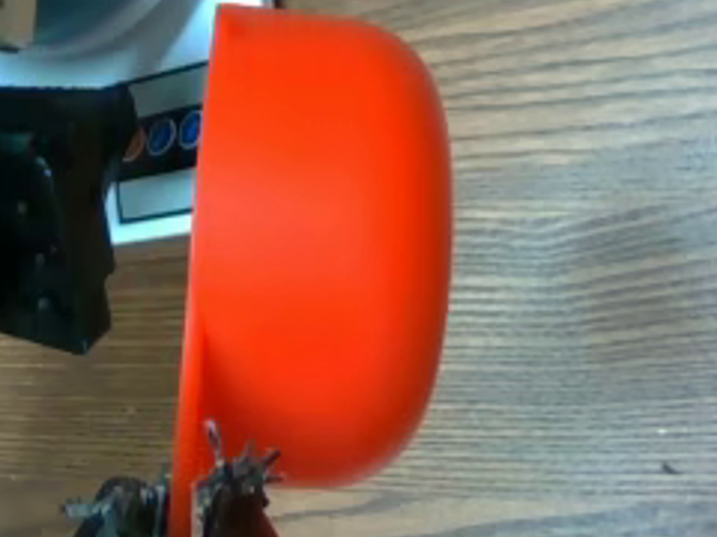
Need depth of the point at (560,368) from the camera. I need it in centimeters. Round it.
33 centimeters.
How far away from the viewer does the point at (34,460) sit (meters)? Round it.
0.41 meters.
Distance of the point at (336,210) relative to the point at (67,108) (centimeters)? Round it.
19 centimeters.
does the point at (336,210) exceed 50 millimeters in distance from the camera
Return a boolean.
True
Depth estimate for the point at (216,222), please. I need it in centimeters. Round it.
10 centimeters.
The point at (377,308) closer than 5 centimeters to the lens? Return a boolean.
False
